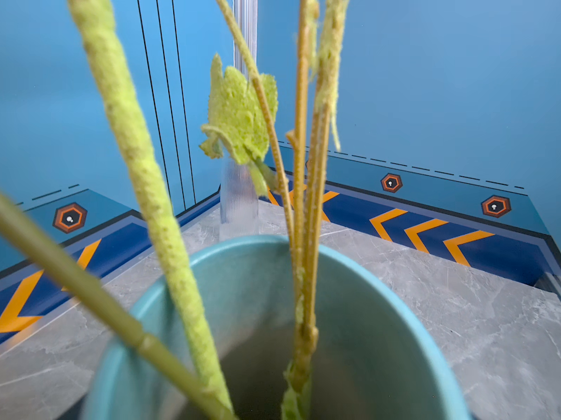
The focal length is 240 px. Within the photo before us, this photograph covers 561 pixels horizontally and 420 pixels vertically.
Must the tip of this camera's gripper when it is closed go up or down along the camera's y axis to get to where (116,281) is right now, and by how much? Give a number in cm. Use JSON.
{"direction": "down", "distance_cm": 6.7}

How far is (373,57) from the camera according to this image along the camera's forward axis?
1.638ft

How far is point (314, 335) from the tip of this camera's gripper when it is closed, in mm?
33

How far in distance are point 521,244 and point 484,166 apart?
6.88 inches

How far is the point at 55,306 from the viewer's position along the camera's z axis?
0.366 m

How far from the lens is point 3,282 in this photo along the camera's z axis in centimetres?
30.1

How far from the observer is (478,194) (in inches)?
20.34

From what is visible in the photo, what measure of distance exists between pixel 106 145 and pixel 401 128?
1.901ft

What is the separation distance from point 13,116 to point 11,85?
3.4cm

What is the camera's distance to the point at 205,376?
63 mm

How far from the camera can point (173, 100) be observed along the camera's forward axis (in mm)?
470

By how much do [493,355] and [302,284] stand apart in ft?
1.449

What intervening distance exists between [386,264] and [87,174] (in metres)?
0.565

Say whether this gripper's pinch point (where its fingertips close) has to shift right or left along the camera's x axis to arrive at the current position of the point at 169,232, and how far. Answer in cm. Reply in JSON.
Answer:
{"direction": "left", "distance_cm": 2.0}

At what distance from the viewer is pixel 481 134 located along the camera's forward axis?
0.476 meters

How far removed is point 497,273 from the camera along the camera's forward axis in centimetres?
55.9

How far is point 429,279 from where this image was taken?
18.49 inches

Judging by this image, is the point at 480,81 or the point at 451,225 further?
the point at 451,225

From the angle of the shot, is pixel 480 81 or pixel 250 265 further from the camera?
pixel 480 81

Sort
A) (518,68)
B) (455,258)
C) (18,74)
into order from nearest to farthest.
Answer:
(18,74)
(518,68)
(455,258)

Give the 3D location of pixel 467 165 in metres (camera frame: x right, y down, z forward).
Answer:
(0.382, -0.087, 0.505)

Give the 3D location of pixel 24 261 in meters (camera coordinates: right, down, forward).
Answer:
(-0.365, 0.069, 0.316)

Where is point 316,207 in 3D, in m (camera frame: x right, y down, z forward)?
(0.009, -0.001, 0.062)

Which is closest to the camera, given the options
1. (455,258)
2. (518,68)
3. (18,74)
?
(18,74)

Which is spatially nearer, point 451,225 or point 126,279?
point 126,279

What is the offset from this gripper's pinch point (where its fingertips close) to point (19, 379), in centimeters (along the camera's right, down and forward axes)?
(-30.3, 13.9, 17.0)

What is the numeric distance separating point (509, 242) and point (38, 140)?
0.851 meters
